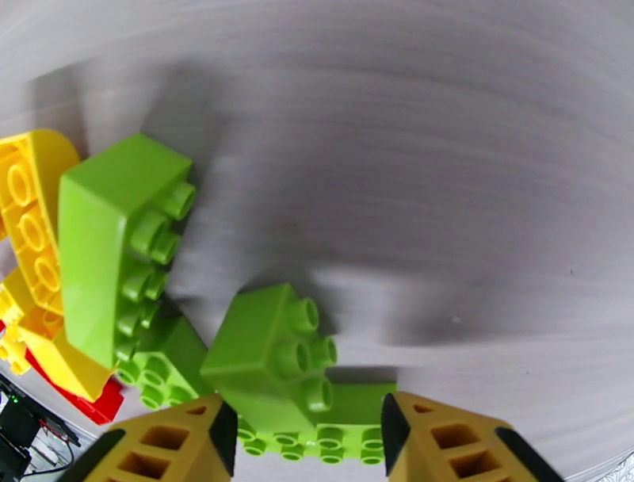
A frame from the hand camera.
[request] To make the smaller lime brick located at (267, 360) bump the green brick located at (122, 200) by a sideways shove, should the shove go leftward or rightward, as the camera sees it?
[reply] leftward
[request] With image rows numbered from the top starting at zero, is the row number of the smaller lime brick located at (267, 360) smaller than that of the green brick located at (122, 200)?
[reply] no
[request] Quick one: tapping the green brick located at (122, 200) to move it nearer the smaller lime brick located at (267, 360). left or right side, as seen in the image?
[reply] left
